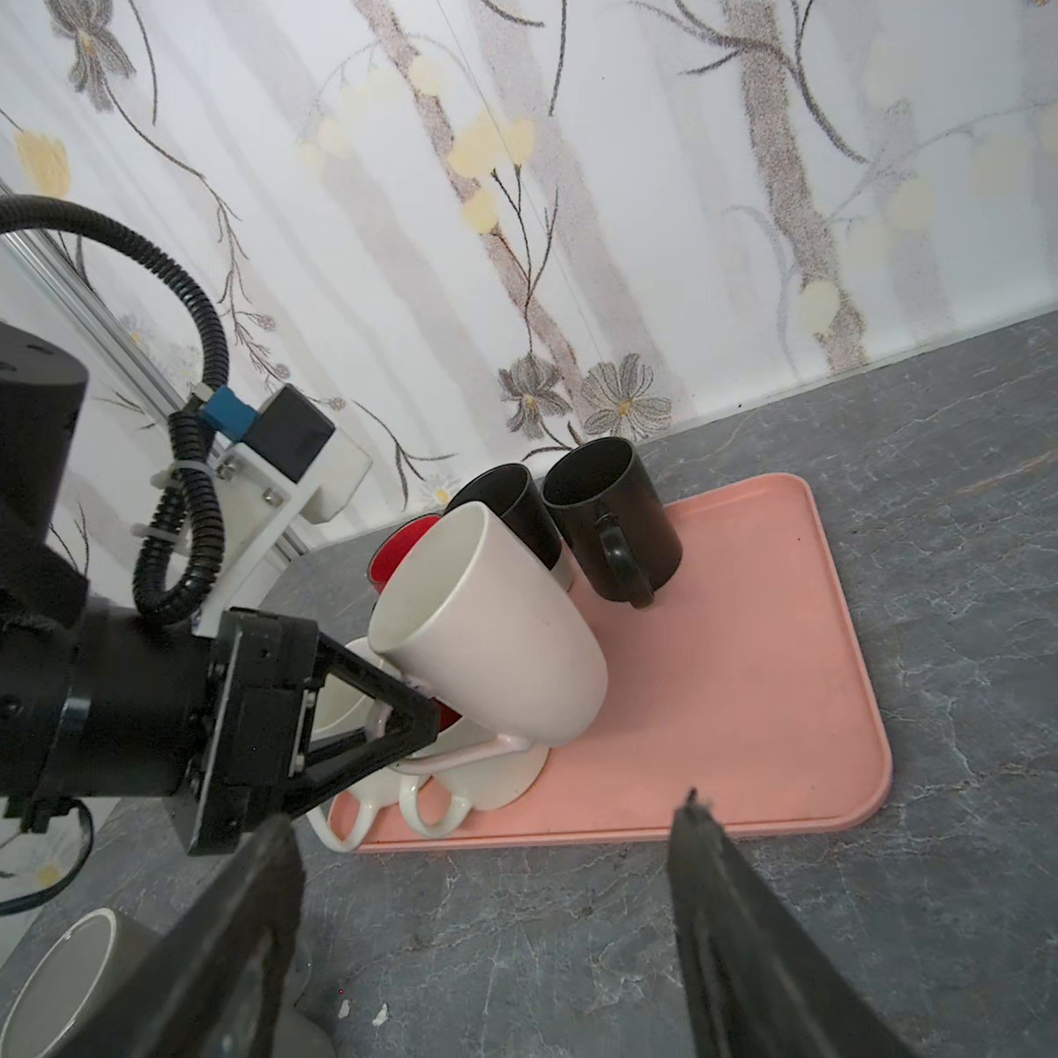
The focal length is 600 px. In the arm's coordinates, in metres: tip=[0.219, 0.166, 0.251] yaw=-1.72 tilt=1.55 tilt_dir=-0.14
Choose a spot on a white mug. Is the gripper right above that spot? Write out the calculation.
White mug: pixel (488, 631)
Spot straight below the gripper: below the image
Gap right in the image ≈ -0.033 m
Gap up in the image ≈ 0.139 m
Image right, in the arm's axes = (cos(yaw), sin(yaw)) = (cos(-1.72), sin(-1.72)) = (-0.149, -0.989)
Image up, in the arm's axes = (-sin(yaw), cos(yaw)) = (0.989, -0.149)
Move = gap right × image right + gap up × image up = -0.033 × (-0.149, -0.989) + 0.139 × (0.989, -0.149) = (0.142, 0.012) m
New position = tip + move = (0.219, 0.166) + (0.142, 0.012) = (0.361, 0.178) m
Distance to move = √(0.142² + 0.012²) = 0.143 m
Lined up (within 0.02 m)? 0.143 ≥ 0.02, so no
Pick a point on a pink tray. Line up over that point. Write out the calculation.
Pink tray: pixel (756, 716)
Spot straight below the gripper: below the image
Gap right in the image ≈ 0.045 m
Gap up in the image ≈ 0.192 m
Image right, in the arm's axes = (cos(yaw), sin(yaw)) = (cos(-1.72), sin(-1.72)) = (-0.149, -0.989)
Image up, in the arm's axes = (-sin(yaw), cos(yaw)) = (0.989, -0.149)
Move = gap right × image right + gap up × image up = 0.045 × (-0.149, -0.989) + 0.192 × (0.989, -0.149) = (0.183, -0.073) m
New position = tip + move = (0.219, 0.166) + (0.183, -0.073) = (0.402, 0.093) m
Distance to move = √(0.183² + (-0.073)²) = 0.197 m
Lined up before moving (within 0.02 m)? 0.197 ≥ 0.02, so no
